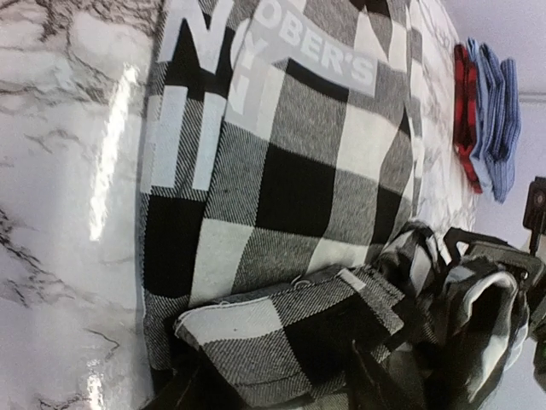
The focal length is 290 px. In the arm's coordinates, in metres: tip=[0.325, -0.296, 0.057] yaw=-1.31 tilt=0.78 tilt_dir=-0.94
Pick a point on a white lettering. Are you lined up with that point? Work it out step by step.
White lettering: at (311, 43)
Spot straight below the gripper: (281, 360)
Error right in the image ≈ 0.049 m
Error up in the image ≈ 0.127 m
Image right, in the arm's axes = (cos(yaw), sin(yaw)) = (cos(-1.31), sin(-1.31)) = (0.258, -0.966)
Image up, in the arm's axes = (-sin(yaw), cos(yaw)) = (0.966, 0.258)
Move = error right × image right + error up × image up = 0.049 × (0.258, -0.966) + 0.127 × (0.966, 0.258) = (0.135, -0.015) m
Target = tip + move = (0.325, -0.296) + (0.135, -0.015) = (0.460, -0.311) m
Length of the move = √(0.135² + (-0.015)²) = 0.136 m
Lined up (within 0.02 m)? 0.136 ≥ 0.02, so no
